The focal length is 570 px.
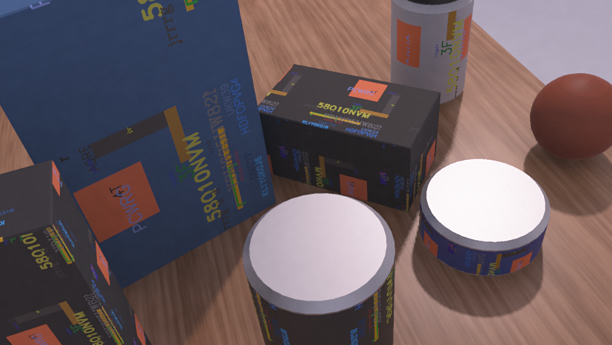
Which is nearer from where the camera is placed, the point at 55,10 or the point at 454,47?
the point at 55,10

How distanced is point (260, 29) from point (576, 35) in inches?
72.41

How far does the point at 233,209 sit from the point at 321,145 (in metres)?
0.08

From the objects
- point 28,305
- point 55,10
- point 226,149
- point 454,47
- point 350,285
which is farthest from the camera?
point 454,47

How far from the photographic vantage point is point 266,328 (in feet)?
0.93

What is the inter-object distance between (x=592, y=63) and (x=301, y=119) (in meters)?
1.89

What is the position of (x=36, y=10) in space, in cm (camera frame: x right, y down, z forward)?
(-12.8, -7.7, 27.1)

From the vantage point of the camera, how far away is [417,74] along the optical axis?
49.4 cm

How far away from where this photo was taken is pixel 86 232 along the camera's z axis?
0.25 m

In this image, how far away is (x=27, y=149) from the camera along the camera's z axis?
0.30 m

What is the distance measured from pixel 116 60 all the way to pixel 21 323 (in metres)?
0.14

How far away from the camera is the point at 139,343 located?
29.8 centimetres

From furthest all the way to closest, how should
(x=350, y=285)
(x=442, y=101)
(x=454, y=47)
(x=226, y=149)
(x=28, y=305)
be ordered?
(x=442, y=101)
(x=454, y=47)
(x=226, y=149)
(x=350, y=285)
(x=28, y=305)

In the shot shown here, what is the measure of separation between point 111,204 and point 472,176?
24.4 cm

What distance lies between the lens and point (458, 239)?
1.197 ft

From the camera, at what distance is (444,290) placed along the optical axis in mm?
376

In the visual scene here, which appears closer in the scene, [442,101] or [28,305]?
[28,305]

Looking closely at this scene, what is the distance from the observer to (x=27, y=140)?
0.30 m

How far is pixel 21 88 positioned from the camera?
0.939 feet

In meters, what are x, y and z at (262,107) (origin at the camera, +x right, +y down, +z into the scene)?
(-0.033, -0.050, 0.434)

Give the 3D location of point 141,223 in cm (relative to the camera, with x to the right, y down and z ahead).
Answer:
(-11.0, 3.4, 37.9)

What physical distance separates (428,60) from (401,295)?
0.21m

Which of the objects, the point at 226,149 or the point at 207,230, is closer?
the point at 226,149
